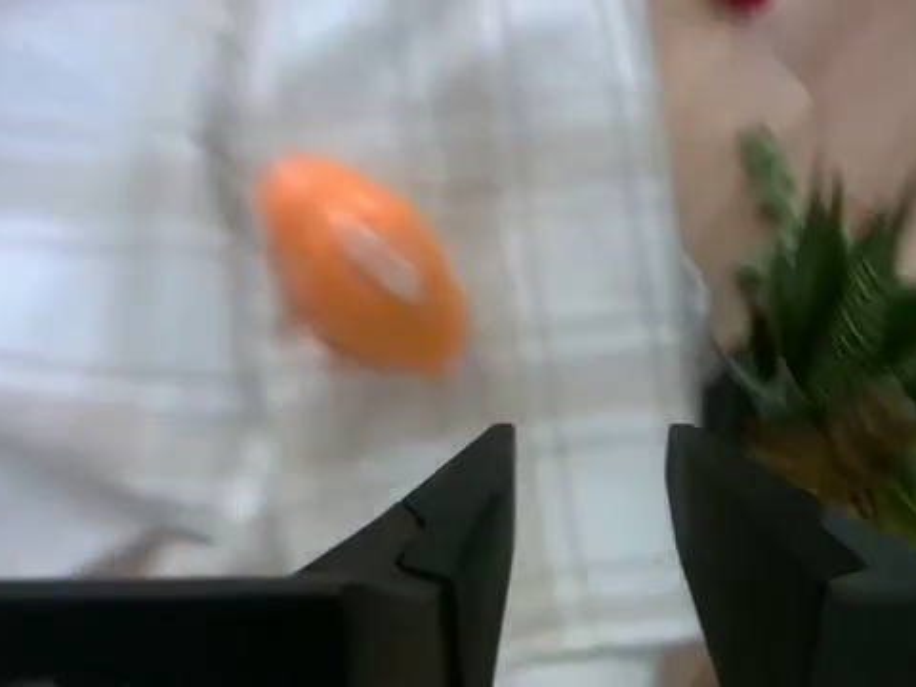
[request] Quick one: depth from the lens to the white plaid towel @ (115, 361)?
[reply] 17.6 cm.
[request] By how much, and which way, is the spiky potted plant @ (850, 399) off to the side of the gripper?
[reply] Right by 6.9 cm.
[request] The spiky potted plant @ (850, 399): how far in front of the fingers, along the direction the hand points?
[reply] 5.0 cm.
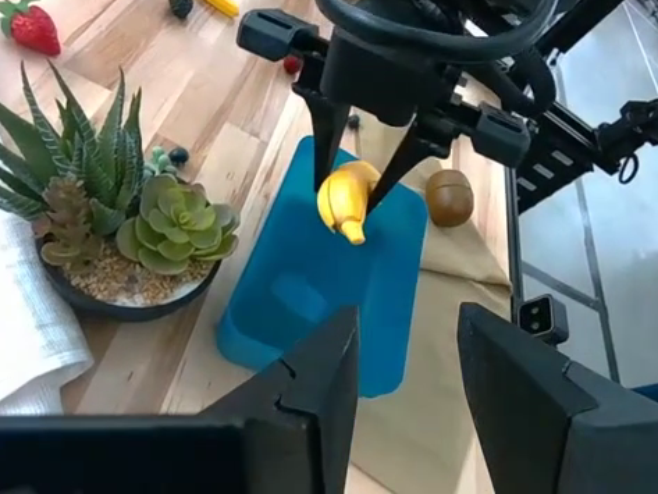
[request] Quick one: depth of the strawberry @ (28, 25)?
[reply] 33.2 cm.
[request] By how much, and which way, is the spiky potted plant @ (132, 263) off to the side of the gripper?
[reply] Left by 15.2 cm.
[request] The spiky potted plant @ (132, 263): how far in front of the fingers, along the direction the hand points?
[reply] 14.5 cm.
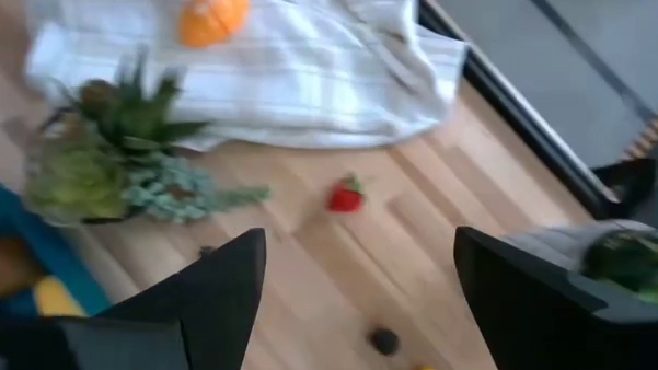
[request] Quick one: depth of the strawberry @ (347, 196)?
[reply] 34.1 cm.
